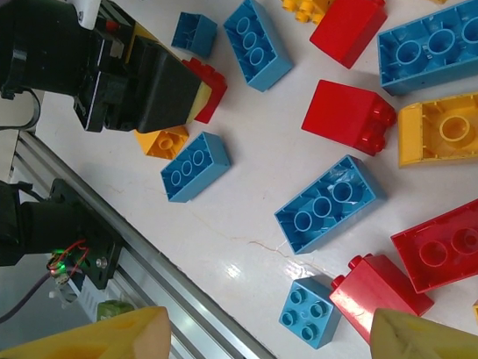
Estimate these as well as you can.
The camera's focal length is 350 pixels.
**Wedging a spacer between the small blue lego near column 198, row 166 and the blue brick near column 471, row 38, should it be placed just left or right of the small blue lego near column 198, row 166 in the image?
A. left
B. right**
B

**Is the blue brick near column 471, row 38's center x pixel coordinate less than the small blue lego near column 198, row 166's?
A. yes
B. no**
B

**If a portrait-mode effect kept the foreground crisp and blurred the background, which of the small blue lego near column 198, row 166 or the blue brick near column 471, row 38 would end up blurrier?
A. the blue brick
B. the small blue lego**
B

